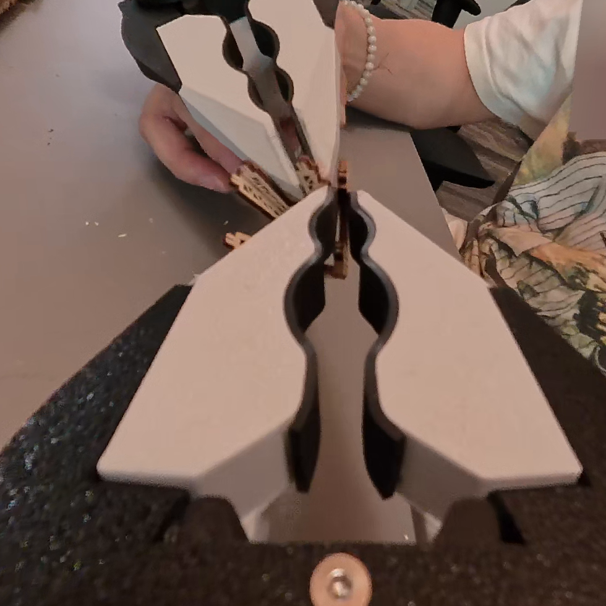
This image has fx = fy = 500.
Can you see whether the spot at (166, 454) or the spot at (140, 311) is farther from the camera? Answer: The farther one is the spot at (140, 311).
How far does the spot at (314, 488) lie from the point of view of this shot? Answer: Depth: 18.0 cm.
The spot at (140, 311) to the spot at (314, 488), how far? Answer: About 8.9 cm apart.
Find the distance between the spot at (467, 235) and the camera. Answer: Somewhere near 43.0 cm.
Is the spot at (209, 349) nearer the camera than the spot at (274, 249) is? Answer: yes
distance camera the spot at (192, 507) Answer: Approximately 6.5 cm.
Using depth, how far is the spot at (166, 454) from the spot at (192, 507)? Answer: Straight line: 0.9 cm.
